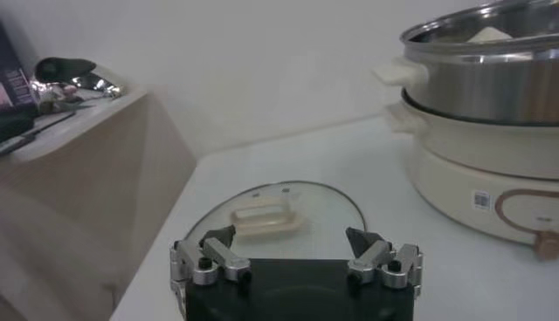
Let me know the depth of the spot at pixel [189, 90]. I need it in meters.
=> 0.695 meters.
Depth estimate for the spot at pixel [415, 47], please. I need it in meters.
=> 0.307 meters.
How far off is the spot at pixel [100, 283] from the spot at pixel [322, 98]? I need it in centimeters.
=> 102.9 centimeters.
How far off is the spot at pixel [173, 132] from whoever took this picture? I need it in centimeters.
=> 74.8 centimeters.
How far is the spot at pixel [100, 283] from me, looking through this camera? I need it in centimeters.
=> 104.0 centimeters.
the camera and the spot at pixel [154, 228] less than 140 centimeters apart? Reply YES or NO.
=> YES.
